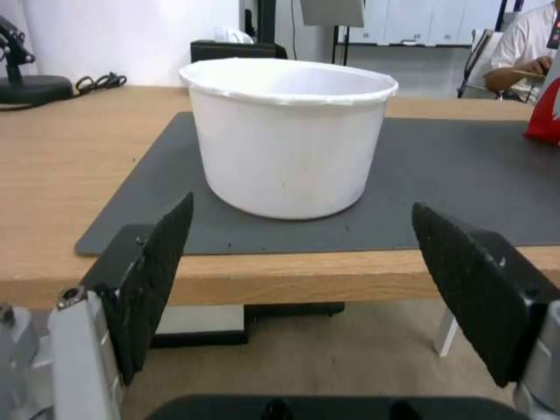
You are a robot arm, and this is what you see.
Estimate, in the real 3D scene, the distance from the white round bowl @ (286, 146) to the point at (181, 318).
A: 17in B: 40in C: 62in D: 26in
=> B
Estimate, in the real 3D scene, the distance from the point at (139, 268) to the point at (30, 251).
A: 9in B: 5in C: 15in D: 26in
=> A
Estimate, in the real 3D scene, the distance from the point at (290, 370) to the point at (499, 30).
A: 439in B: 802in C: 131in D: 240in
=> C
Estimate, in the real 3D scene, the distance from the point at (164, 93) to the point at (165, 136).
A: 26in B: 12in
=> B
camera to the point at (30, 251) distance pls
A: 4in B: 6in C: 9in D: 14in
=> C
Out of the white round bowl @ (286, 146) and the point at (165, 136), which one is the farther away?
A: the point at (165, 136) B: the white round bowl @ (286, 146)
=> A
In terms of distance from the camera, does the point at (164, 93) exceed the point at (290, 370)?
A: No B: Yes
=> A
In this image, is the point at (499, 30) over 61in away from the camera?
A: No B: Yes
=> B
